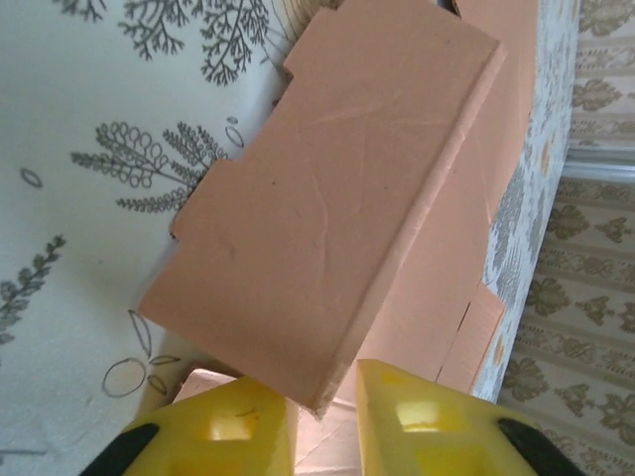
1. the depth at the point at (x=275, y=328)?
Around 2.9 in.
2. How far does the point at (x=298, y=114) lie from the point of view of this shot?
Around 3.3 in.
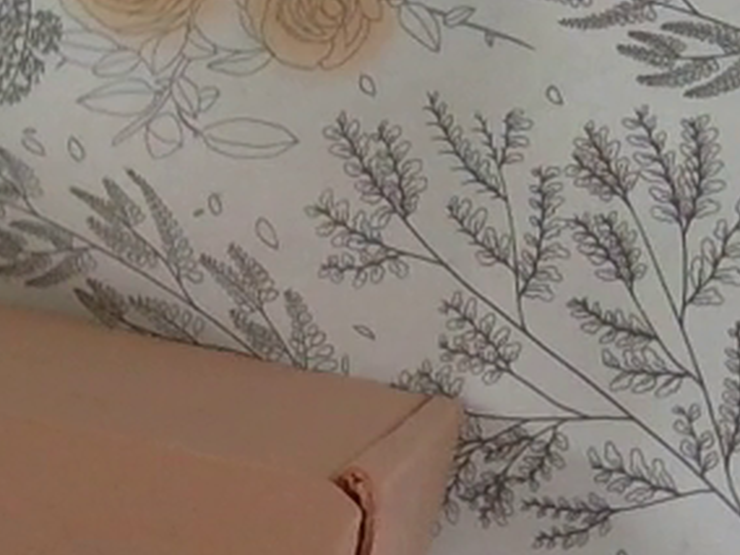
3. the depth at the point at (x=600, y=498)?
Around 8.0 in.
4. How far does the point at (x=498, y=84) lie from the point of view of this shot?
Around 8.3 in.
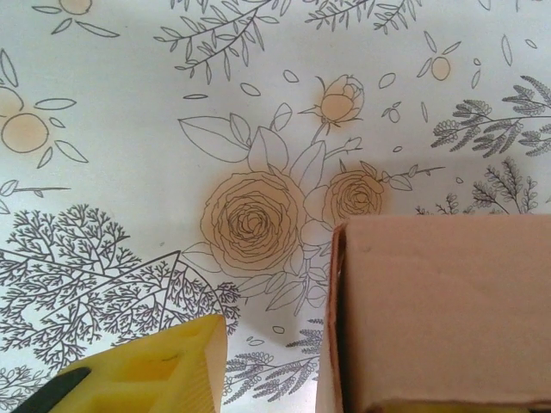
5. the depth at the point at (x=88, y=380)?
Around 2.4 in.
6. How far does the point at (x=395, y=19) lie from the point of view of this shot?
Around 5.0 in.
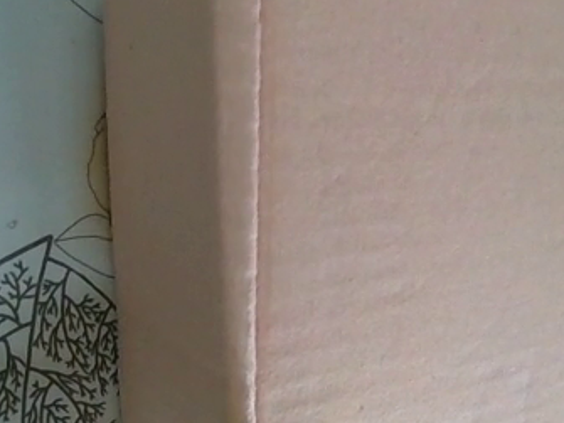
7. the depth at the point at (x=480, y=64)?
Around 4.3 in.
8. How far does the point at (x=457, y=160) lie from the point of view of this shot?
Around 4.3 in.
